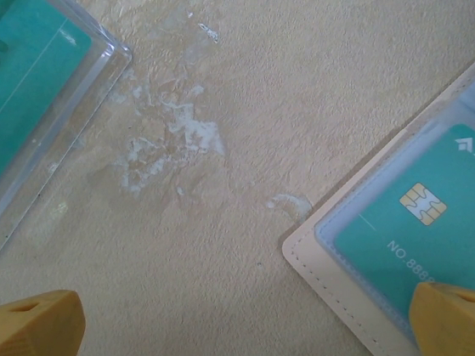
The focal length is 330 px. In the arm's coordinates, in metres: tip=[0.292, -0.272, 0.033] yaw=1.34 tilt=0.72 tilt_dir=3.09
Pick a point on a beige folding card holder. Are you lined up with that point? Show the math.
Beige folding card holder: at (333, 284)
Spot straight below the gripper: (251, 295)
Error right in the image: about 0.027 m
Error up in the image: about 0.004 m
Image right, in the arm's axes = (cos(yaw), sin(yaw)) = (cos(1.34), sin(1.34)) = (0.229, 0.973)
Image up, in the arm's axes = (-sin(yaw), cos(yaw)) = (-0.973, 0.229)
Move = error right * image right + error up * image up = 0.027 * (0.229, 0.973) + 0.004 * (-0.973, 0.229) = (0.002, 0.027) m
Goal = tip + move = (0.292, -0.272) + (0.002, 0.027) = (0.294, -0.245) m
Length of the move = sqrt(0.002^2 + 0.027^2) = 0.027 m
Lined up (within 0.02 m)? 0.027 >= 0.02, so no
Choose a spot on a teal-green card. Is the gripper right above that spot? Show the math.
Teal-green card: at (439, 224)
Spot straight below the gripper: (251, 295)
Error right in the image: about 0.058 m
Error up in the image: about 0.022 m
Image right, in the arm's axes = (cos(yaw), sin(yaw)) = (cos(1.34), sin(1.34)) = (0.229, 0.973)
Image up, in the arm's axes = (-sin(yaw), cos(yaw)) = (-0.973, 0.229)
Move = error right * image right + error up * image up = 0.058 * (0.229, 0.973) + 0.022 * (-0.973, 0.229) = (-0.008, 0.061) m
Goal = tip + move = (0.292, -0.272) + (-0.008, 0.061) = (0.284, -0.211) m
Length of the move = sqrt((-0.008)^2 + 0.061^2) = 0.062 m
Lined up (within 0.02 m)? 0.062 >= 0.02, so no
